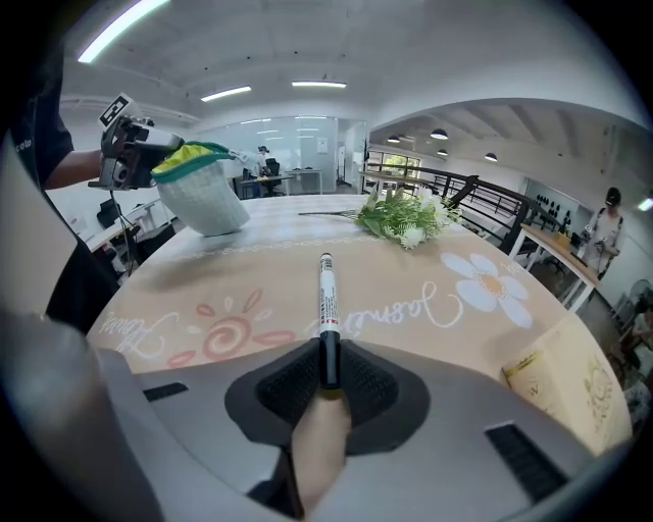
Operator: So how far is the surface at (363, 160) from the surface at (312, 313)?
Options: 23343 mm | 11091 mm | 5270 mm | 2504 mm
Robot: 5270 mm
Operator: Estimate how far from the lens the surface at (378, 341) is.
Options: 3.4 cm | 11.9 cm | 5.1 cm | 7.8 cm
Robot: 11.9 cm
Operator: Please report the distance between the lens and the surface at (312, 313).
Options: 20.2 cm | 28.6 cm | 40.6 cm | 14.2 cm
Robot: 14.2 cm
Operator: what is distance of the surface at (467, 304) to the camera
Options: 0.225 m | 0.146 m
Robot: 0.146 m
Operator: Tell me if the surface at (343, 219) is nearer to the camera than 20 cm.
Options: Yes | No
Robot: No
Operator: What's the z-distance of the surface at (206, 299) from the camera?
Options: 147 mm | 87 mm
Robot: 147 mm
